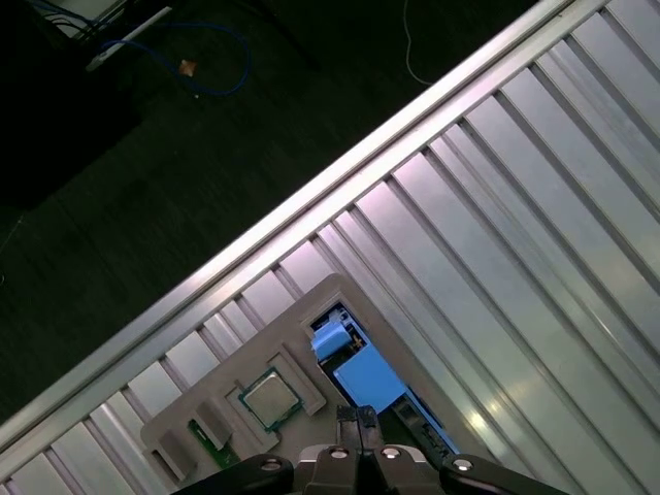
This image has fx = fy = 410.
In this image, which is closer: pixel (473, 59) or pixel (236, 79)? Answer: Pixel (473, 59) is closer.
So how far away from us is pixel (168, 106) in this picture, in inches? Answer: Looks like 45.7in.
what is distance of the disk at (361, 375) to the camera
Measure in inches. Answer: Depth: 7.0in.
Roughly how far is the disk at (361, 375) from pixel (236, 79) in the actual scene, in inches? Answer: 46.0in or so.
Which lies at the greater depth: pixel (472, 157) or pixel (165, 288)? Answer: The farther one is pixel (165, 288).
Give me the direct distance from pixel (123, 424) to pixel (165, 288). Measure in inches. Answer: 33.6in
